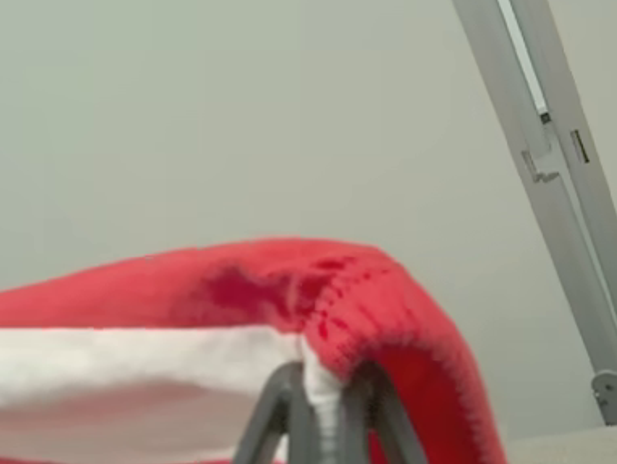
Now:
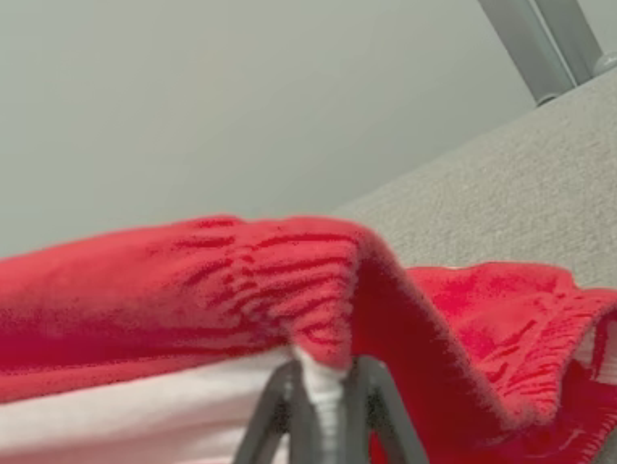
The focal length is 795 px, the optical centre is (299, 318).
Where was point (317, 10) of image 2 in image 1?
[423, 259]
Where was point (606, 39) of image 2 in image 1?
out of view
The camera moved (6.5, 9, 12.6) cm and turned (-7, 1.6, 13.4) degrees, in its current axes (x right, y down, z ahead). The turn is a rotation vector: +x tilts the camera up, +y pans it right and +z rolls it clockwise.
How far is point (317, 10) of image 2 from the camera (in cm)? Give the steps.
Same point in image 1: (423, 259)
Lens distortion: small
Without the rotation = (423, 259) rotated by (7, -1.6, -13.4) degrees = (374, 136)
Parallax in y = 136 - 10 = 126 px
Pixels from centre = 136 - 318 = -182 px
Depth = (focal length * move down - pixels from centre * move ahead) / parallax = (795 * 9 - (-182) * 12.6) / 126 = (7155 - (-2293.2)) / 126 = 9448.2 / 126 = 75.0 cm
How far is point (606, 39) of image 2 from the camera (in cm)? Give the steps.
Same point in image 1: out of view, so can't triangulate
Depth by eye ~ 72.3 cm
